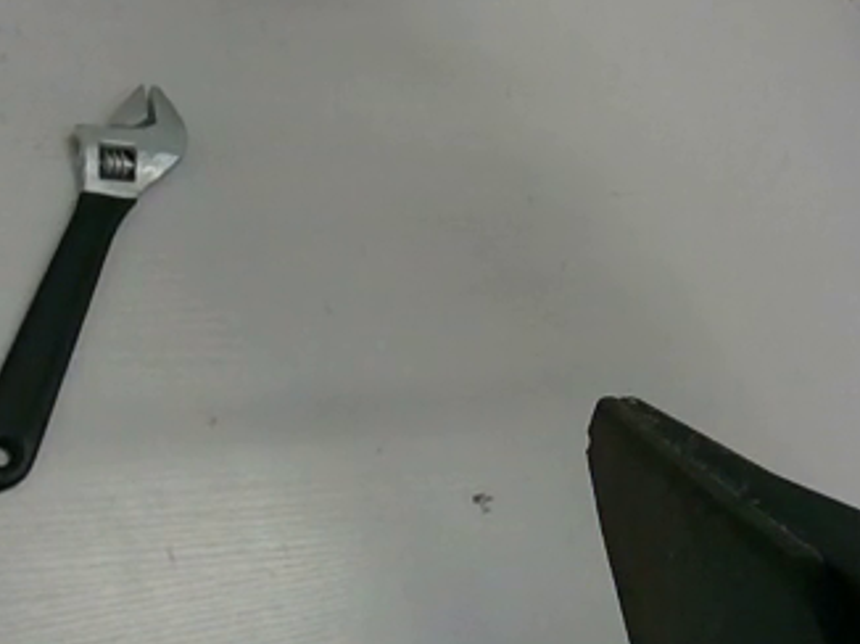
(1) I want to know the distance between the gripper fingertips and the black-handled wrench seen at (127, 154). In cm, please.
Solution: roughly 30.8 cm
